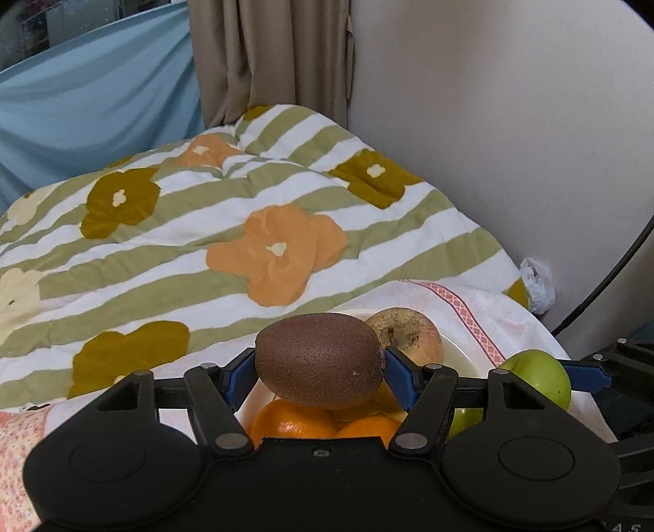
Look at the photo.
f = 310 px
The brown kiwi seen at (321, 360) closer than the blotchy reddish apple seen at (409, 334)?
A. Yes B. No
A. Yes
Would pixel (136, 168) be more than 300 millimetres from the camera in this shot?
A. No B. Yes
B. Yes
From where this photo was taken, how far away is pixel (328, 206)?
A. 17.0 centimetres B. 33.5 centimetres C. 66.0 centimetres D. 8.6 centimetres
C. 66.0 centimetres
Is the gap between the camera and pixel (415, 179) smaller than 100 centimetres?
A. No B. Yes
B. Yes
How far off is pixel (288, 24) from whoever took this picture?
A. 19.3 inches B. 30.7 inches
B. 30.7 inches
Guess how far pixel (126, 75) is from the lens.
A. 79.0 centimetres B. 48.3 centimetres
A. 79.0 centimetres
